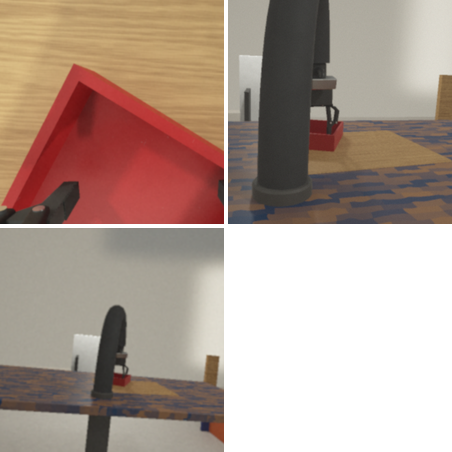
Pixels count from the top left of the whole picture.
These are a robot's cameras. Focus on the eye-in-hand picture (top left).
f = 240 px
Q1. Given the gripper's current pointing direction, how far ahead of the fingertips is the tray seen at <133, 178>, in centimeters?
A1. 1.6

